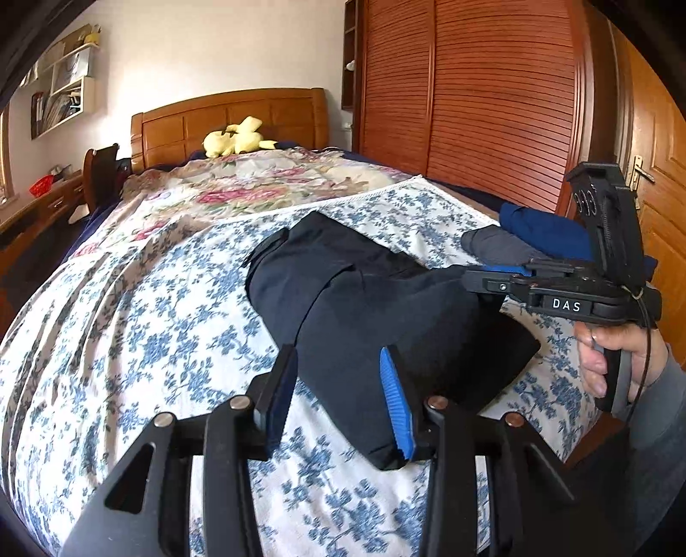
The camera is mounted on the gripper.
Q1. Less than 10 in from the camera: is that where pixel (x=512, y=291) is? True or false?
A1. True

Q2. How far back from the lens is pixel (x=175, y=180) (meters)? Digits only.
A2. 1.126

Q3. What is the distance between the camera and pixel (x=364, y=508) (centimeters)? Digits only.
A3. 15.3

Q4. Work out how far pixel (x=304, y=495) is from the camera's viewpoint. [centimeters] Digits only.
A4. 16.3

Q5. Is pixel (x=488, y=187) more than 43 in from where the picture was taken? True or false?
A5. False

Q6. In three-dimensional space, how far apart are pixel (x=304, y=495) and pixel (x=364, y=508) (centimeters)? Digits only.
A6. 5.0

